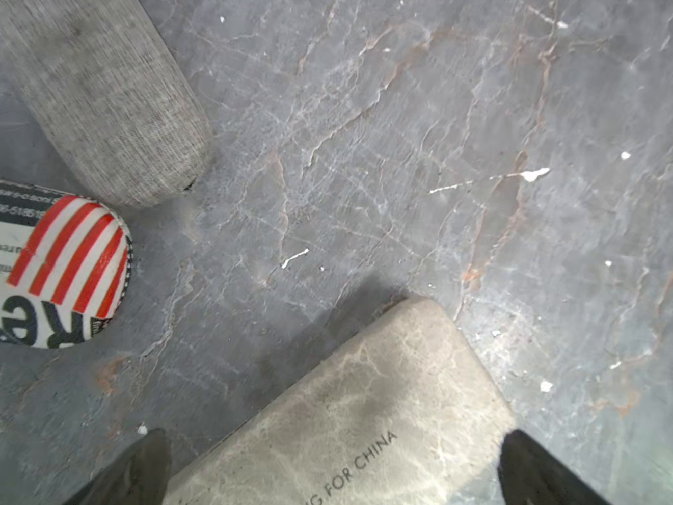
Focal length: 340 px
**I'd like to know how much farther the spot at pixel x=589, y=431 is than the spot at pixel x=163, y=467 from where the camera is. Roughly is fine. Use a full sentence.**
The distance from the camera to the spot at pixel x=589, y=431 minus the distance to the spot at pixel x=163, y=467 comes out to 9 cm.

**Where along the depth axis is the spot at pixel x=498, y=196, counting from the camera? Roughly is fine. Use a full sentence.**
In camera coordinates, the spot at pixel x=498, y=196 has a depth of 18 cm.

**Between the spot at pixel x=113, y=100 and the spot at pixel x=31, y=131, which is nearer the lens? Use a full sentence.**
When the spot at pixel x=31, y=131 and the spot at pixel x=113, y=100 are compared by distance to the camera, the closer is the spot at pixel x=113, y=100.

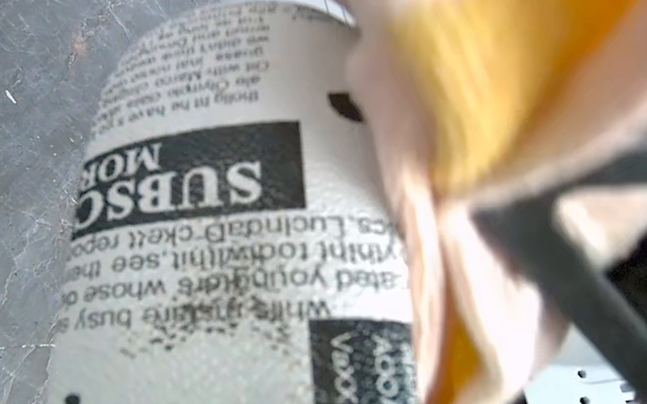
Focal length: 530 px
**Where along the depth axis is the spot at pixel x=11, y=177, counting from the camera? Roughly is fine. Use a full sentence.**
In camera coordinates, the spot at pixel x=11, y=177 has a depth of 29 cm.

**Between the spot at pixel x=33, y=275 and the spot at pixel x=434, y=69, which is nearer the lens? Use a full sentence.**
When the spot at pixel x=434, y=69 and the spot at pixel x=33, y=275 are compared by distance to the camera, the closer is the spot at pixel x=434, y=69.

